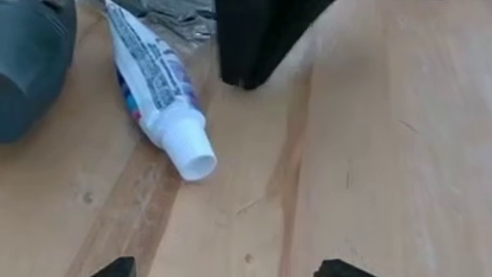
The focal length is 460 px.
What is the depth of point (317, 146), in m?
0.212
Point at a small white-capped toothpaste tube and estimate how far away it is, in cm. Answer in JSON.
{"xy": [156, 84], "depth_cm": 18.3}
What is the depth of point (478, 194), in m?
0.214
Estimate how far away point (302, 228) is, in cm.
17.7
